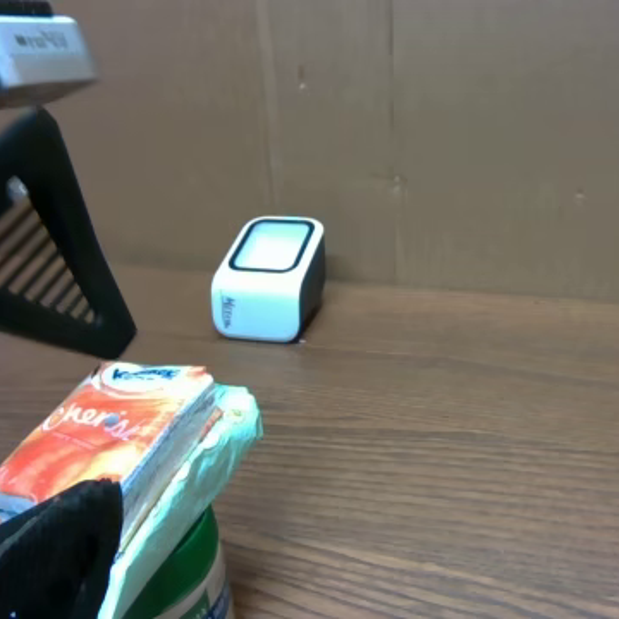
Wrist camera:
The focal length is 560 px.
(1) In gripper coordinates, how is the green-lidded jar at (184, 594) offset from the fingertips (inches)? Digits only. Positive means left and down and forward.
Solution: (3.1, 4.6, 3.0)
